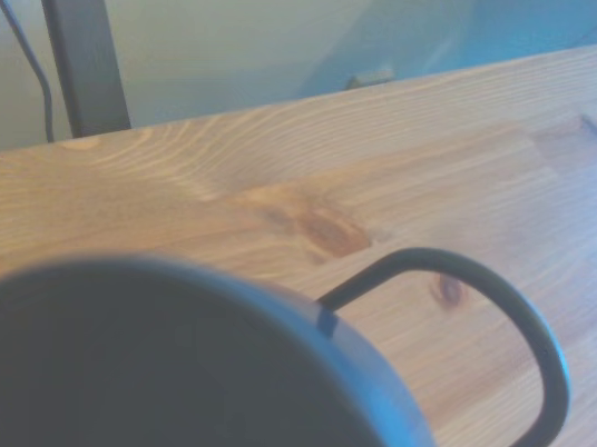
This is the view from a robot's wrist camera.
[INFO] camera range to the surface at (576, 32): 117.6 cm
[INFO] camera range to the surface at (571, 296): 34.5 cm
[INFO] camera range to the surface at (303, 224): 30.3 cm
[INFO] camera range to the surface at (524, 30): 107.1 cm
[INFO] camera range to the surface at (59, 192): 26.4 cm
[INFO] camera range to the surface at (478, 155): 38.1 cm
